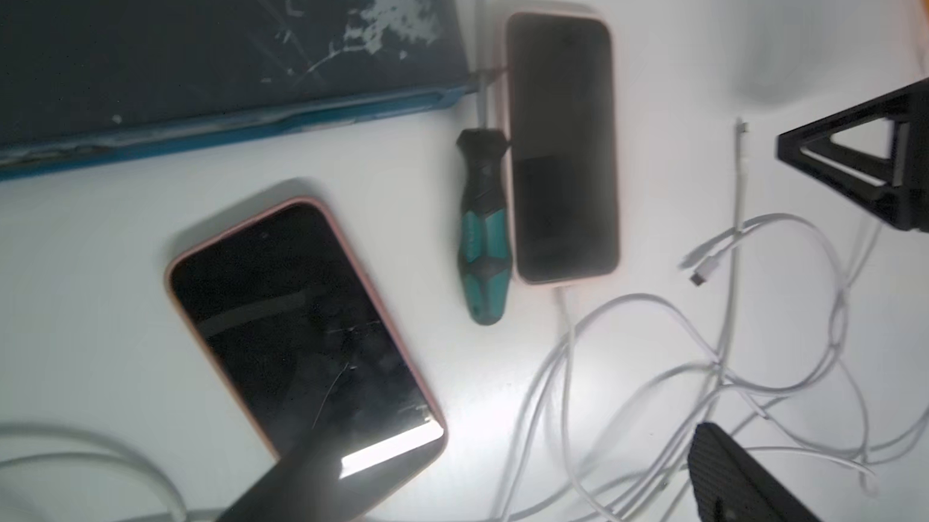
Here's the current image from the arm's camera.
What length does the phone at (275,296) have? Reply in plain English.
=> Approximately 15.1 cm.
